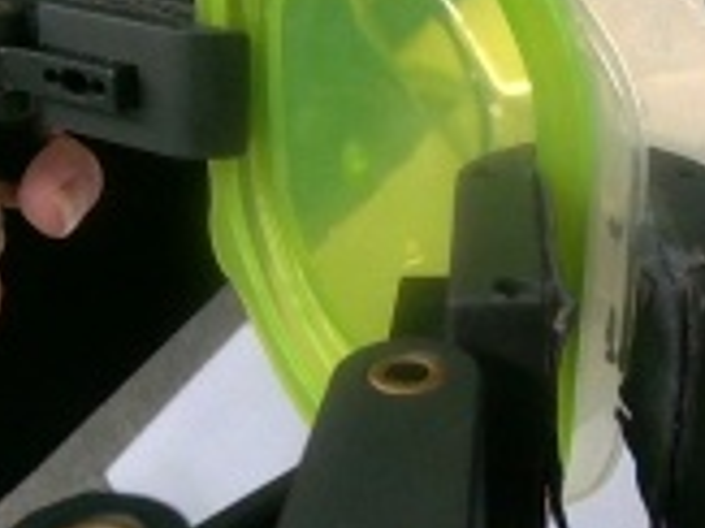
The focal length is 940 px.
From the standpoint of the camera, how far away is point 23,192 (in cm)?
22.6

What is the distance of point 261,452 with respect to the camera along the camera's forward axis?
0.563m

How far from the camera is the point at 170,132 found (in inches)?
7.19

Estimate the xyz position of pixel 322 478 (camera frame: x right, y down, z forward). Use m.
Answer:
(-0.002, 0.013, 0.061)

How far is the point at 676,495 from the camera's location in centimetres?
7.8

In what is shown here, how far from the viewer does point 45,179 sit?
0.221m

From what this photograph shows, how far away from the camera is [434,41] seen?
0.421ft

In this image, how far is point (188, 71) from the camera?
6.95 inches

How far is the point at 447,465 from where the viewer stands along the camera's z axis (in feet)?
0.200

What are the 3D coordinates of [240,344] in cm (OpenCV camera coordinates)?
(-7.0, 5.1, 63.5)

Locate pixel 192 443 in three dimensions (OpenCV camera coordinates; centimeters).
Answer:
(-9.4, 10.8, 60.3)

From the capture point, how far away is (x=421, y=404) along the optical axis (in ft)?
0.220
